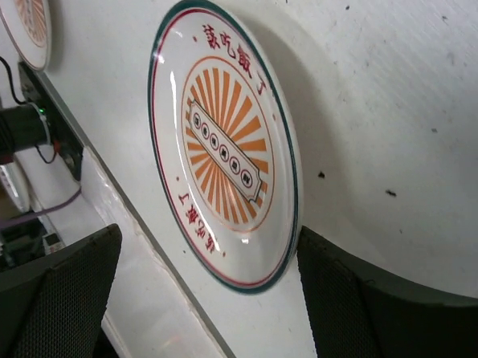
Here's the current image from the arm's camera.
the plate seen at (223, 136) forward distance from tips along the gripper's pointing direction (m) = 0.079
